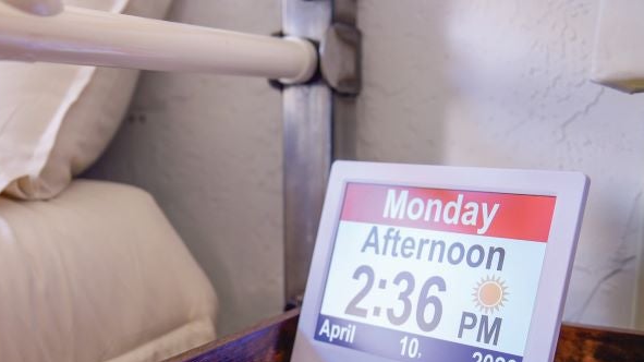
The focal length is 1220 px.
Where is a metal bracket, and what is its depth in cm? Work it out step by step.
Location: (341, 58)
Edge pixels: (339, 22), (343, 94)
Size in pixels = sqrt((343 - 339)^2 + (94 - 22)^2) = 72 px
True size ≈ 6.0 cm
Distance = focal length * true size / size in pixels = 1220 * 6.0 / 72 = 101.7 cm
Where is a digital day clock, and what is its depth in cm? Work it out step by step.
Location: (441, 286)
Edge pixels: (302, 308), (570, 266)
Size in pixels = sqrt((570 - 302)^2 + (308 - 266)^2) = 271 px
True size ≈ 18.2 cm
Distance = focal length * true size / size in pixels = 1220 * 18.2 / 271 = 81.9 cm
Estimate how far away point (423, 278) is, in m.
0.83
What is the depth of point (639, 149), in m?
0.92
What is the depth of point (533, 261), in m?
0.78
